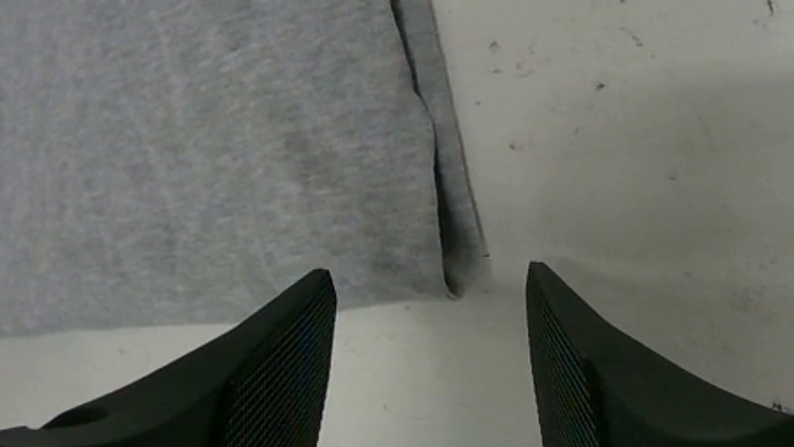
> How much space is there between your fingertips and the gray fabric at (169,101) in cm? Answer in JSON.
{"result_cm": 12.9}
